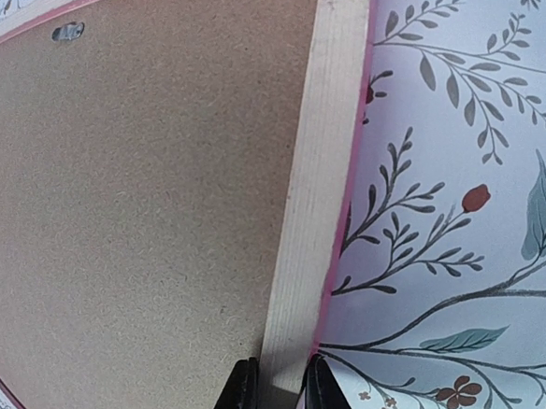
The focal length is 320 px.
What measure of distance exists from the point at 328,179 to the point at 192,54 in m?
0.065

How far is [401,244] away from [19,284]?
0.674ft

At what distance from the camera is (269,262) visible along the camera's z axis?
9.9cm

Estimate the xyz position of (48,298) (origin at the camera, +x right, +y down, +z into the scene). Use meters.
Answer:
(-0.122, 0.050, 0.138)

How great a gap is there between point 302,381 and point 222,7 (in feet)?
0.426

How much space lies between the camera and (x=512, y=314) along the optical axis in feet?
0.256

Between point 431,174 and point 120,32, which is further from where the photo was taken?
point 120,32

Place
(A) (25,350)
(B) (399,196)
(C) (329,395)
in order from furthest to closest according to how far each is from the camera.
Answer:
(A) (25,350), (B) (399,196), (C) (329,395)

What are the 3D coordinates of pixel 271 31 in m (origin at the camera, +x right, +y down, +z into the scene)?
(-0.001, -0.057, 0.095)

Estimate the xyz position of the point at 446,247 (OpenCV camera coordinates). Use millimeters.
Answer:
(52, 13, 85)

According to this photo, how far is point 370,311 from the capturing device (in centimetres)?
9.4

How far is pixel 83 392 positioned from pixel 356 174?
185 mm

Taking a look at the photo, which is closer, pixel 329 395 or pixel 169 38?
pixel 329 395

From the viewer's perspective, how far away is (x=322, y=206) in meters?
0.091

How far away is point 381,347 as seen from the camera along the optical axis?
0.094m

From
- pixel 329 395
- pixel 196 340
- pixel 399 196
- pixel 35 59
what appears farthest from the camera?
pixel 35 59

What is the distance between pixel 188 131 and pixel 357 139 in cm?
5.6

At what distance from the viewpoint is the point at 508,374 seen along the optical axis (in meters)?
0.078

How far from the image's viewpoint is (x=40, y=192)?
0.431 ft

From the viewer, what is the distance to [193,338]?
0.361ft

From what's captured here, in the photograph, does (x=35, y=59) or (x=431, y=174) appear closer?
(x=431, y=174)

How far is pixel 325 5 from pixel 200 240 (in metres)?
0.089

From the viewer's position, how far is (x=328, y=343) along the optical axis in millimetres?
100
